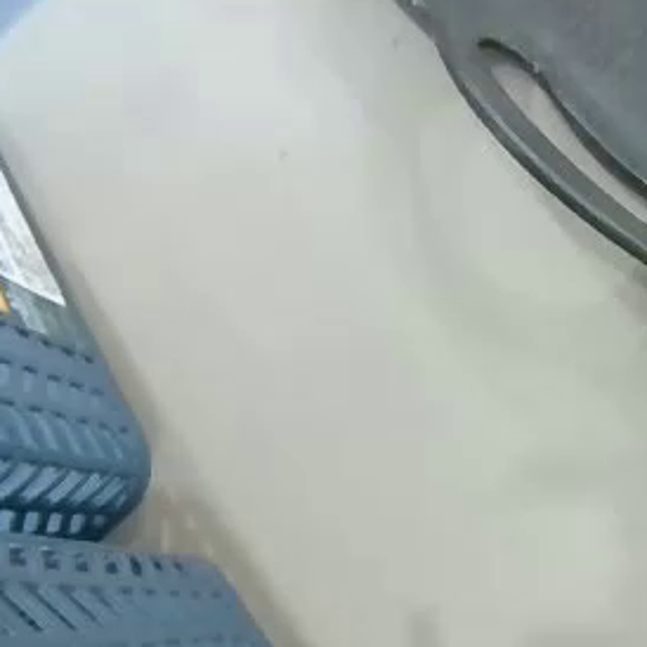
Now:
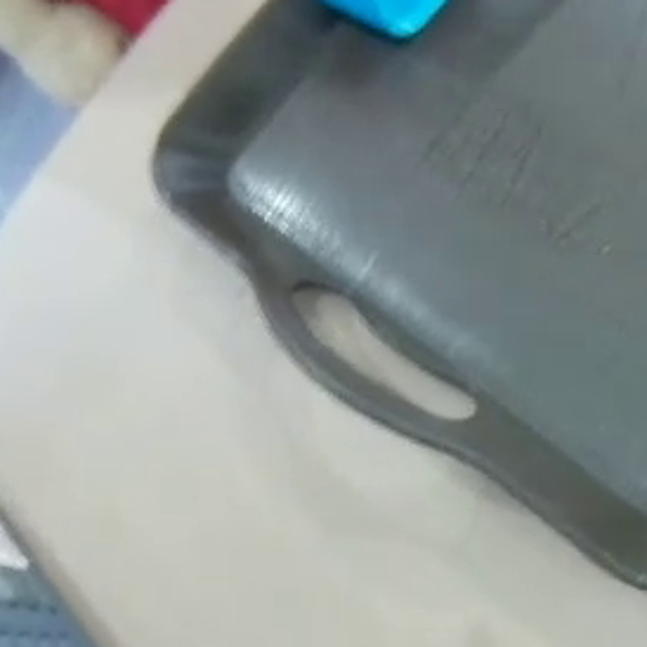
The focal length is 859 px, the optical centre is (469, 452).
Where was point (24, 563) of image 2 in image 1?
[62, 301]
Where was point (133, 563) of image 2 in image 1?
[197, 322]
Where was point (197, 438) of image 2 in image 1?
[310, 191]
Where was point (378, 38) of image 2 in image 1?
out of view
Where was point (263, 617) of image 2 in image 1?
[350, 413]
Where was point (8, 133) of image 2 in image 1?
out of view
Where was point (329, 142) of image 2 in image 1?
out of view
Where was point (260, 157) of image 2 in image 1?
out of view
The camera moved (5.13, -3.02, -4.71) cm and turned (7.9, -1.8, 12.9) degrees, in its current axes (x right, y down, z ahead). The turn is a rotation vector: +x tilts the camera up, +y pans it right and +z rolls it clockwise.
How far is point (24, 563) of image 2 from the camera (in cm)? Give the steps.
Match in image 1: (62, 301)
Lens distortion: too large to triangulate
Depth by eye ≈ 33.7 cm
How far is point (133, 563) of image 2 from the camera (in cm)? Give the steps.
Match in image 1: (197, 322)
Lens distortion: too large to triangulate
Depth by eye ≈ 33.4 cm
